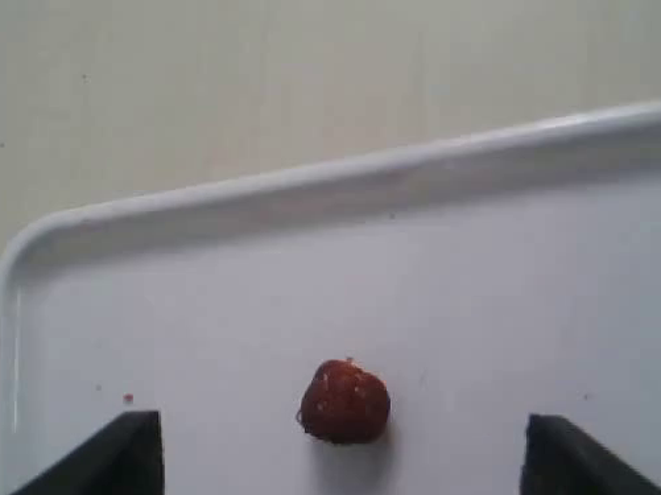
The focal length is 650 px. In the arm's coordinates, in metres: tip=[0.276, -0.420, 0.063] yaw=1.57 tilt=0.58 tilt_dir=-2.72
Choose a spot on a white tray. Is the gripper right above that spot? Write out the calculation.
White tray: at (569, 267)
Going straight down, the gripper lands at: (416, 435)
Error right in the image ≈ 0.047 m
Error up in the image ≈ 0.049 m
Image right, in the arm's axes = (cos(yaw), sin(yaw)) = (cos(1.57), sin(1.57)) = (0.001, 1.000)
Image up, in the arm's axes = (-sin(yaw), cos(yaw)) = (-1.000, 0.001)
Move = error right × image right + error up × image up = 0.047 × (0.001, 1.000) + 0.049 × (-1.000, 0.001) = (-0.049, 0.047) m
Goal = tip + move = (0.276, -0.420) + (-0.049, 0.047) = (0.227, -0.373) m
Length of the move = √((-0.049)² + 0.047²) = 0.068 m
Lined up (within 0.02 m)? 0.068 ≥ 0.02, so no
